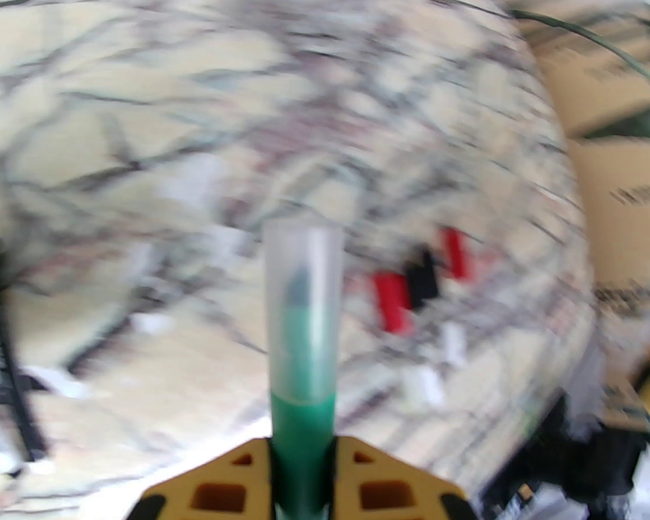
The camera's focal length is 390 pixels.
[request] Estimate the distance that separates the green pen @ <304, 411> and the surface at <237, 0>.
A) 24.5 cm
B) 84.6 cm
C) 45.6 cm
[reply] A
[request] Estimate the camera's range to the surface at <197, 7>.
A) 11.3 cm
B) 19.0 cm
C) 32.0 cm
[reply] B
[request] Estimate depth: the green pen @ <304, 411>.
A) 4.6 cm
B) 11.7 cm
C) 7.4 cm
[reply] C
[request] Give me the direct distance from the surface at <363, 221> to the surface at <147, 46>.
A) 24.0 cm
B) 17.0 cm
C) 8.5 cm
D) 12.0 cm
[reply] B
